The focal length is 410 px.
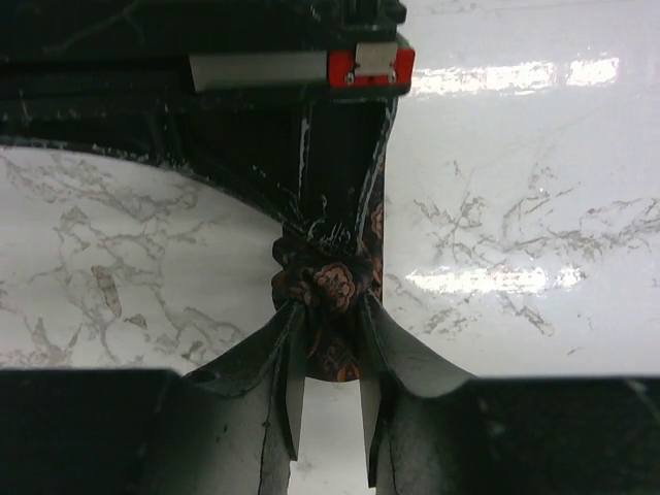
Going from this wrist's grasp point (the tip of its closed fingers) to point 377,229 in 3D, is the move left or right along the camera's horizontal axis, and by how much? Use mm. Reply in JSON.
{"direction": "right", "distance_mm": 19}

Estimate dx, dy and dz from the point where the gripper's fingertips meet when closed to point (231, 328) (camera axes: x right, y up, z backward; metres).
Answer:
(-0.048, -0.019, -0.045)

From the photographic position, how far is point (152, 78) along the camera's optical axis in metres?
0.088

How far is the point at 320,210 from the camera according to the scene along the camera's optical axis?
0.476ft

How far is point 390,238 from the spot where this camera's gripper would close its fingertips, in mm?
48

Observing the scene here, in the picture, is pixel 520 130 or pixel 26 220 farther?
pixel 26 220

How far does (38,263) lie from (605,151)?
0.266 meters

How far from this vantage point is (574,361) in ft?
0.607

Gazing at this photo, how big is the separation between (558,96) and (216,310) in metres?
0.179

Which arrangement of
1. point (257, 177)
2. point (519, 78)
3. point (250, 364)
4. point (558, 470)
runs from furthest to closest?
point (519, 78) > point (257, 177) > point (250, 364) > point (558, 470)

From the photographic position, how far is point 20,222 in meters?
0.193

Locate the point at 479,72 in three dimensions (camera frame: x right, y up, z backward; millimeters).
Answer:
(60, 74, -169)

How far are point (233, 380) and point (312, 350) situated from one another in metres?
0.077

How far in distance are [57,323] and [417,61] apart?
0.211 metres

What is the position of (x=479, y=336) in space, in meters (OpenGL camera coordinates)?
(0.066, -0.040, -0.186)

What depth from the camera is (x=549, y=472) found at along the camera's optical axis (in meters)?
0.029

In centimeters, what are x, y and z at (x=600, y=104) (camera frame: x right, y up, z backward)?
(11.1, 6.0, -16.7)

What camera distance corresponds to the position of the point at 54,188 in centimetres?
18.9

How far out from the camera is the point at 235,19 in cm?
7.6

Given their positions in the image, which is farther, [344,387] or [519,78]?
[344,387]

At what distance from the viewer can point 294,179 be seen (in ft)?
0.438

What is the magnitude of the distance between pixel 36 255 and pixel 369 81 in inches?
7.47

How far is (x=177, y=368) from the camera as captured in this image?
199mm

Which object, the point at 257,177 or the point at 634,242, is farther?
the point at 634,242

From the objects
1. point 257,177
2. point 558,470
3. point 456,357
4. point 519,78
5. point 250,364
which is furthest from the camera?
point 456,357

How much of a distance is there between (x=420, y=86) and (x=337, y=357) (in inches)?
4.59

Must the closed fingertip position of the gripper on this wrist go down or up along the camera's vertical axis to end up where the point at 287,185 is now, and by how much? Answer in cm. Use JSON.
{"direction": "up", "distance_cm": 4.0}
